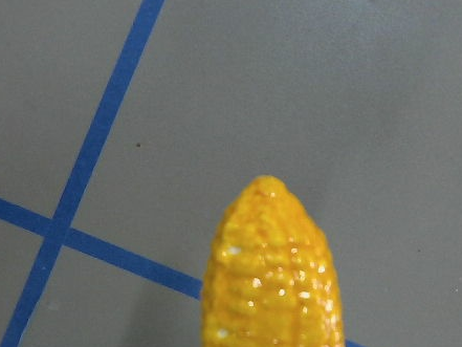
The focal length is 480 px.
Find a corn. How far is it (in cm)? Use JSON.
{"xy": [271, 334], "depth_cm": 12.3}
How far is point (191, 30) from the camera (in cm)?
24.2
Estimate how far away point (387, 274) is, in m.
0.26
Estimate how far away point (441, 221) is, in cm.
25.4
